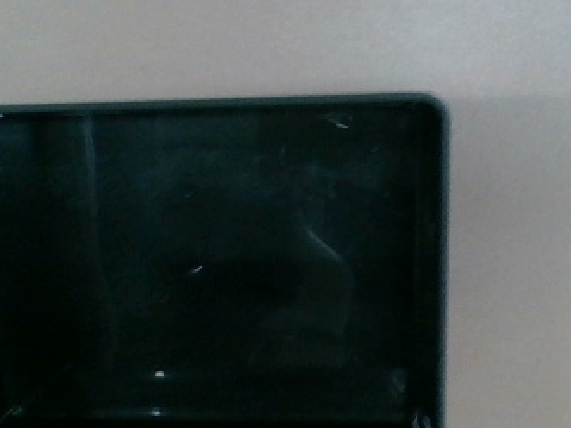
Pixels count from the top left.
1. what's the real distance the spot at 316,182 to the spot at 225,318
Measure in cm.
11.5 cm
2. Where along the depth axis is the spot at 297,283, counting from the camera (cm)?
44.9 cm
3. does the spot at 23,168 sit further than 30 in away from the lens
no
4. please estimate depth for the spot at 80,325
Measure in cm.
47.8 cm
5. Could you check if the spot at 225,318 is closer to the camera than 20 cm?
no
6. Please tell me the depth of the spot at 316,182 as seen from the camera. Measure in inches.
17.0 in
